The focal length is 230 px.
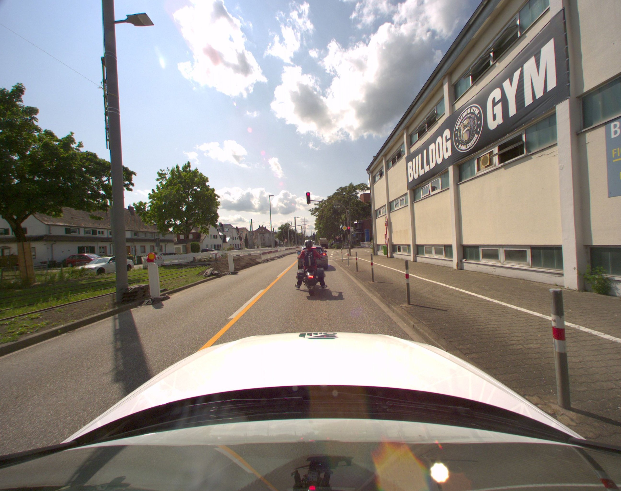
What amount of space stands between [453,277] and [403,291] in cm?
279

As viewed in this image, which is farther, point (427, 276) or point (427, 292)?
point (427, 276)

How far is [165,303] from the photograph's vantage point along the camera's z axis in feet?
23.0

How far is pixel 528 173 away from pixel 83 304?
1369 centimetres

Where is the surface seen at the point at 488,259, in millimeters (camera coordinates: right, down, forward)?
(5990, 509, 8005)

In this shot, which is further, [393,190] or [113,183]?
[393,190]

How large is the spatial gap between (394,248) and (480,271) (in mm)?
9713

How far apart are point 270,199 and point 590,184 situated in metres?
31.1

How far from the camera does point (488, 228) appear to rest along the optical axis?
786 centimetres

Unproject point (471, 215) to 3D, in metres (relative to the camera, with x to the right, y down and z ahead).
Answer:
(5.90, -1.05, 8.73)

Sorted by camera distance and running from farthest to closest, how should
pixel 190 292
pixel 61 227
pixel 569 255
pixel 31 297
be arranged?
pixel 61 227 → pixel 31 297 → pixel 190 292 → pixel 569 255

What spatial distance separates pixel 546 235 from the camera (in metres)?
5.95

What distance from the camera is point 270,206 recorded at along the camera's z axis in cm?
3306

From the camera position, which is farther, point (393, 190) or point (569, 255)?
point (393, 190)

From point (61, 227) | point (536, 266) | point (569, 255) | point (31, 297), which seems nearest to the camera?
point (569, 255)

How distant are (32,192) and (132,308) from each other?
384 inches

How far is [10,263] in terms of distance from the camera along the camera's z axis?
2455 cm

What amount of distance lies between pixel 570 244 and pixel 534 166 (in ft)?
7.29

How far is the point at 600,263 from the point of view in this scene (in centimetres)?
485

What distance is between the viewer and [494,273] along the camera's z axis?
7713 mm

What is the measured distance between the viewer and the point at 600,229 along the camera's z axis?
480cm

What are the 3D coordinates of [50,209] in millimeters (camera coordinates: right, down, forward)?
(-13906, -1815, 12212)

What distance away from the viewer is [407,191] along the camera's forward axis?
46.6 feet
